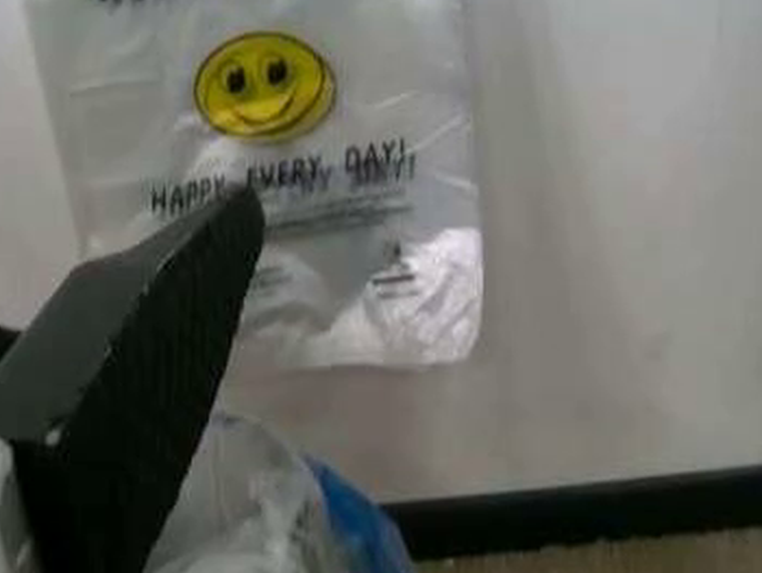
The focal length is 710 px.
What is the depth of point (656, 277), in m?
0.637
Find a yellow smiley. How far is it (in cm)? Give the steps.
Location: (266, 88)
Edges: (194, 87), (334, 87)
Span in pixels = 334 − 194 = 140 px
Physical span ≈ 11.3 cm
Distance from the camera = focal length × physical span ÷ span in pixels = 710 × 11.3 ÷ 140 = 57.3 cm
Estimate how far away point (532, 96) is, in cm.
59.6
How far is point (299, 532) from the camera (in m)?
0.337
